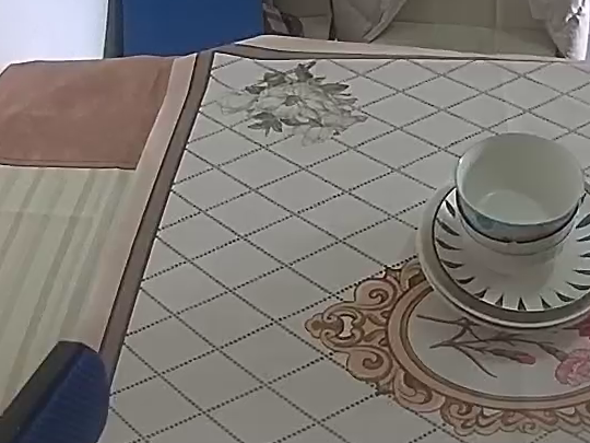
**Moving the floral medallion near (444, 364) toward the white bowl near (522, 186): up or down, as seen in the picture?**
up

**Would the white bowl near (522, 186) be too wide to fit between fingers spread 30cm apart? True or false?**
False.

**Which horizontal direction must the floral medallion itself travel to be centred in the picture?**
left

